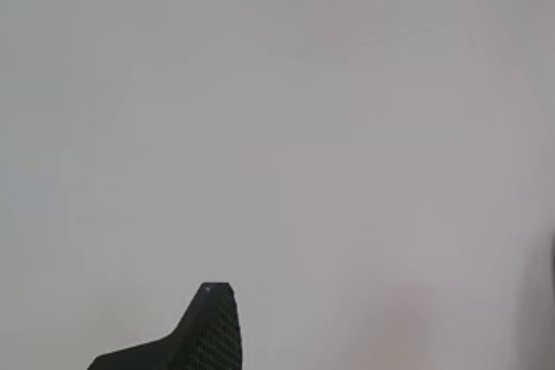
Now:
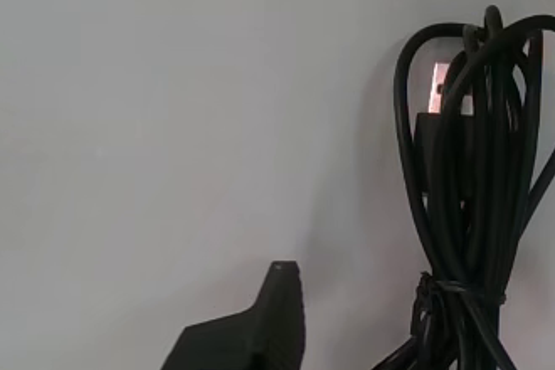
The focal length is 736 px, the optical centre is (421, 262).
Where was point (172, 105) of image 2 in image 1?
[412, 255]
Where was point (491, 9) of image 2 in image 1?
out of view
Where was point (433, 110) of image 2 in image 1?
out of view
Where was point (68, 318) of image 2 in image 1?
out of view
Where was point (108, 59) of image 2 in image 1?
[379, 223]
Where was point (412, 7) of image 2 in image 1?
out of view
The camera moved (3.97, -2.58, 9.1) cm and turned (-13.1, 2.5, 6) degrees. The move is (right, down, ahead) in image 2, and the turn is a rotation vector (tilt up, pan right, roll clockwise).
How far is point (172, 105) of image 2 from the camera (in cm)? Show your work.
Same point in image 1: (412, 255)
Lens distortion: small
Without the rotation = (412, 255) rotated by (13.1, -2.5, -6) degrees = (369, 86)
Shift in x = 369 - 172 = 197 px
Pixels from centre = 369 - 421 = -52 px
Depth = (focal length * move right - pixels from centre * move ahead) / shift = (736 * 3.97 - (-52) * 9.1) / 197 = (2921.92 - (-473.2)) / 197 = 3395.12 / 197 = 17.2 cm
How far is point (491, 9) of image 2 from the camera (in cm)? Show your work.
Same point in image 1: out of view, so can't triangulate
Depth by eye ~ 18.2 cm
